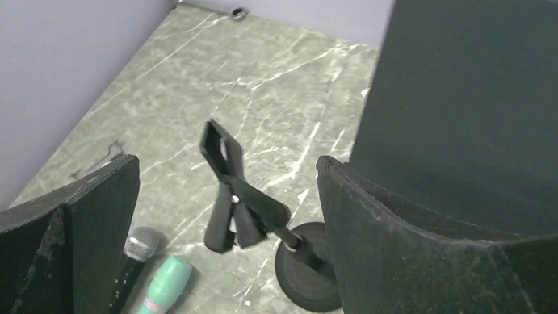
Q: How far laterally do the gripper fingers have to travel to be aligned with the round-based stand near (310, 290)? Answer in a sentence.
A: The TCP must translate sideways to align with the round-based stand near (310, 290), by 9.4 centimetres right.
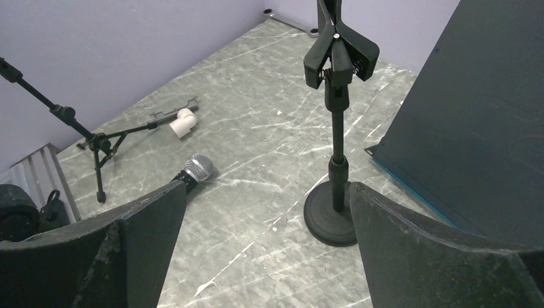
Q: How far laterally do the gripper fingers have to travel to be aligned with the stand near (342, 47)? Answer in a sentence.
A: The TCP must translate sideways to align with the stand near (342, 47), by 5.1 centimetres right.
